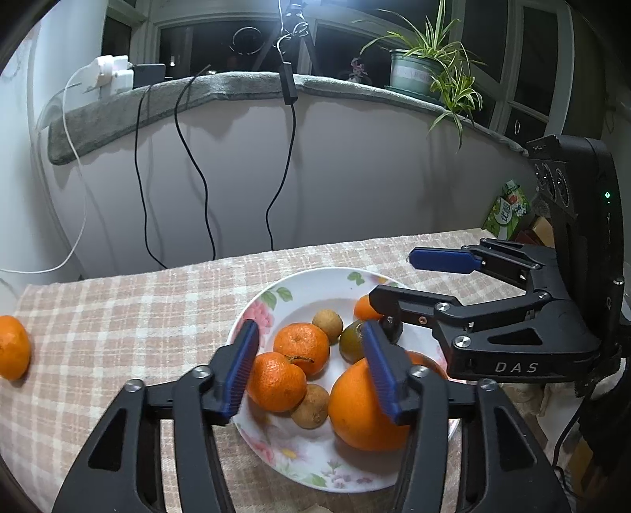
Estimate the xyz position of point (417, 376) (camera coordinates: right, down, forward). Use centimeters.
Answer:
(3.7, 4.0, 7.2)

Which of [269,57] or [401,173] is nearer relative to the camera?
[269,57]

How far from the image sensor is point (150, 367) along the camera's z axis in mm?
151

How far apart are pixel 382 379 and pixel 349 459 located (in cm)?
8.1

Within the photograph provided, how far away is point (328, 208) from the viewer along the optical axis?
46.8cm

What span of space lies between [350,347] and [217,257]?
372 millimetres

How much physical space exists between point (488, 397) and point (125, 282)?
0.301 metres

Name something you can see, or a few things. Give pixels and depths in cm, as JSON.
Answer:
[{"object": "floral white plate", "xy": [316, 284], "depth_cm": 20.4}, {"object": "grey-topped ledge", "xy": [237, 87], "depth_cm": 26.1}, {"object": "brown longan", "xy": [328, 324], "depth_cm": 17.5}, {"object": "potted plant", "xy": [418, 75], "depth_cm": 36.0}]

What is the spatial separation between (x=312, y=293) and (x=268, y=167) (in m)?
0.259

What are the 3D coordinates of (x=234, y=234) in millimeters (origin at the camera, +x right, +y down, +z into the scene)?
(-143, -51, 438)

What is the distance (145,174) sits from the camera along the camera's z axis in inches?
11.82

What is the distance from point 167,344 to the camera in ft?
0.556

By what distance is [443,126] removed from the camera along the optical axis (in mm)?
403

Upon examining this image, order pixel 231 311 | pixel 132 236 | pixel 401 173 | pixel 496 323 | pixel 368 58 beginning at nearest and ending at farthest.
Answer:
1. pixel 496 323
2. pixel 231 311
3. pixel 132 236
4. pixel 401 173
5. pixel 368 58

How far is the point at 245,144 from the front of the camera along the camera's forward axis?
33.2 centimetres

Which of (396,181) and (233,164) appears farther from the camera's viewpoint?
(396,181)

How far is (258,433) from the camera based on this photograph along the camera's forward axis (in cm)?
11.1

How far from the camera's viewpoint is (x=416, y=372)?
7.5cm
